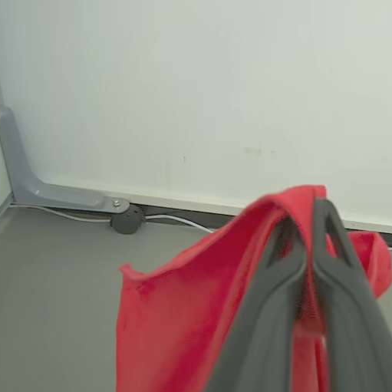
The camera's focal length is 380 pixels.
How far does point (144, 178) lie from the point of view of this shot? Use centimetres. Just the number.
76
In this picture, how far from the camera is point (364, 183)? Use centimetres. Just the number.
70
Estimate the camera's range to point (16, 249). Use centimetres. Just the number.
70
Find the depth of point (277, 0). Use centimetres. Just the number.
53
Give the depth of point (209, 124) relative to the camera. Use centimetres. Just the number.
68
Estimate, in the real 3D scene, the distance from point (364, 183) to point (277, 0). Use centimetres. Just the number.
38
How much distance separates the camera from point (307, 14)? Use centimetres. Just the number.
54
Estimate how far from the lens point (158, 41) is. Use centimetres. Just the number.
60
